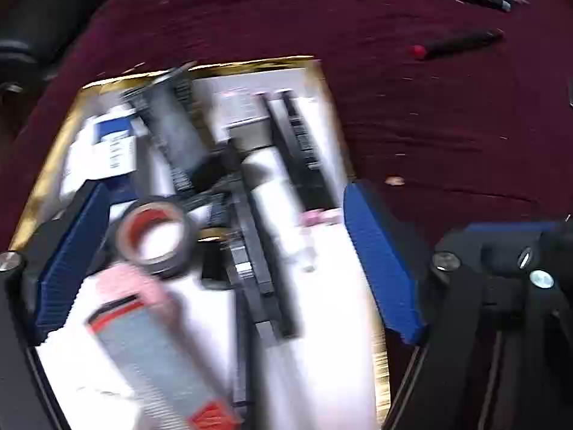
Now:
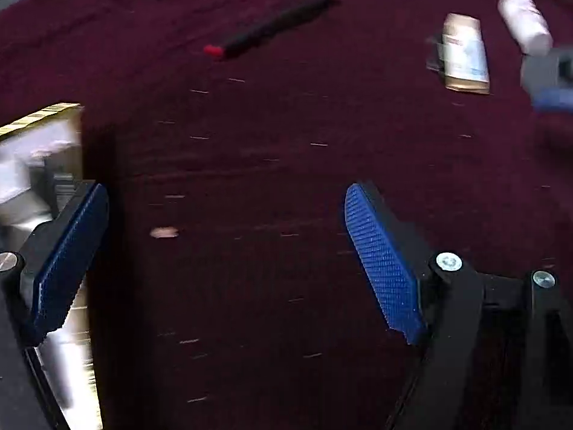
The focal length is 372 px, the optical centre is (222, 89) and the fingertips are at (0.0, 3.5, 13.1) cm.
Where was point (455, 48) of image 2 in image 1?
out of view
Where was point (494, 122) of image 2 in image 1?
out of view
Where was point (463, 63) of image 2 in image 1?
out of view
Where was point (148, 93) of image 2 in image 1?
[357, 70]
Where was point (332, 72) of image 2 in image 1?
[506, 91]
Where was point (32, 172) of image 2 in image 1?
[265, 107]
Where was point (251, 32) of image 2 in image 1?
[441, 44]
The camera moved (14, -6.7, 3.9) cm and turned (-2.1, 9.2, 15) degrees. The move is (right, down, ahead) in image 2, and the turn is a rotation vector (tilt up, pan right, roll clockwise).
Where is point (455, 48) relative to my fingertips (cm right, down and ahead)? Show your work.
Match in image 1: out of view, so can't triangulate
Depth by eye: about 27.5 cm
Right of the camera: about 20.2 cm
Down from the camera: about -3.6 cm
From the fingertips = (right, down, depth) - fingertips = (20.2, -3.6, 27.5) - (0.0, 3.5, 13.1) = (20.2, -7.1, 14.4) cm
Is that point where the fingertips would close? no
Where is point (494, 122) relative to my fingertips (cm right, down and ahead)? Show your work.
Match in image 1: out of view, so can't triangulate
Depth by eye: about 22.5 cm
Right of the camera: about 20.6 cm
Down from the camera: about 2.5 cm
From the fingertips = (right, down, depth) - fingertips = (20.6, 2.5, 22.5) - (0.0, 3.5, 13.1) = (20.6, -1.0, 9.4) cm
Is that point where the fingertips would close? no
